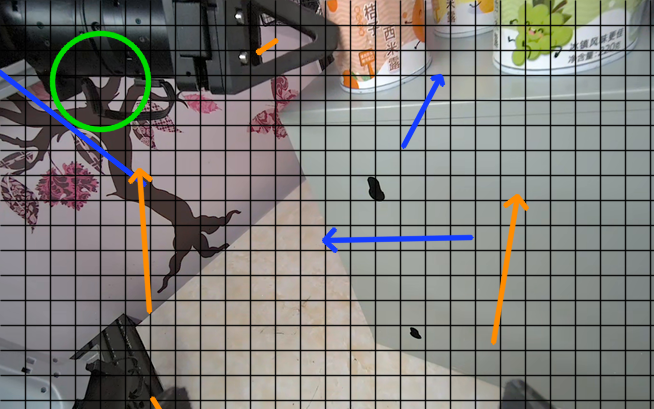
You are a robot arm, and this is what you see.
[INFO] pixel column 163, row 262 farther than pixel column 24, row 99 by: 8.0 inches
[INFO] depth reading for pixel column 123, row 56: 8.9 inches
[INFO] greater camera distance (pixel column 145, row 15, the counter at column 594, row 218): pixel column 145, row 15
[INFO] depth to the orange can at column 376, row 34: 8.3 inches
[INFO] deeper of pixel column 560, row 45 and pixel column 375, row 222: pixel column 375, row 222
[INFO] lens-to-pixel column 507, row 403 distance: 3.5 inches
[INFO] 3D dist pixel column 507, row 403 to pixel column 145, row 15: 10.5 inches
